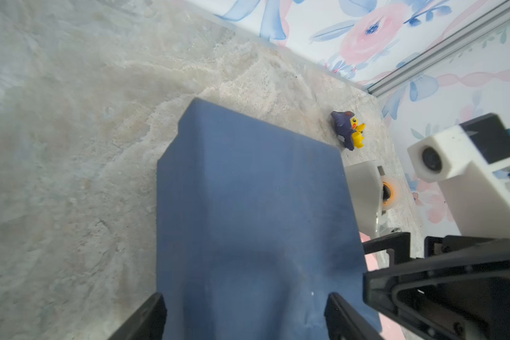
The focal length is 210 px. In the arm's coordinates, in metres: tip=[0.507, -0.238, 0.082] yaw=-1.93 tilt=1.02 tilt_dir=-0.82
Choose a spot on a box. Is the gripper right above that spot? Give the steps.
Box: pixel (251, 218)
Spot straight below the gripper: (245, 304)
Offset right in the image: about -0.002 m
Offset up in the image: about 0.034 m
Image right, in the arm's axes = (cos(yaw), sin(yaw)) = (cos(-1.93), sin(-1.93)) = (-0.352, -0.936)
Image up, in the arm's axes = (-sin(yaw), cos(yaw)) = (0.936, -0.352)
Move = offset right * image right + offset up * image up = -0.002 * (-0.352, -0.936) + 0.034 * (0.936, -0.352) = (0.033, -0.010) m
Goal = tip + move = (0.507, -0.238) + (0.033, -0.010) = (0.540, -0.248) m
Length of the move = sqrt(0.033^2 + (-0.010)^2) = 0.034 m
Lined up (within 0.02 m)? 0.034 >= 0.02, so no
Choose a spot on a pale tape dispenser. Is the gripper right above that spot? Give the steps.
Pale tape dispenser: pixel (368, 196)
Spot straight below the gripper: (245, 304)
Offset right in the image: about 0.247 m
Offset up in the image: about 0.111 m
Image right, in the arm's axes = (cos(yaw), sin(yaw)) = (cos(-1.93), sin(-1.93)) = (-0.352, -0.936)
Image up, in the arm's axes = (-sin(yaw), cos(yaw)) = (0.936, -0.352)
Move = offset right * image right + offset up * image up = 0.247 * (-0.352, -0.936) + 0.111 * (0.936, -0.352) = (0.017, -0.270) m
Goal = tip + move = (0.507, -0.238) + (0.017, -0.270) = (0.524, -0.508) m
Length of the move = sqrt(0.017^2 + (-0.270)^2) = 0.271 m
Lined up (within 0.02 m)? 0.271 >= 0.02, so no
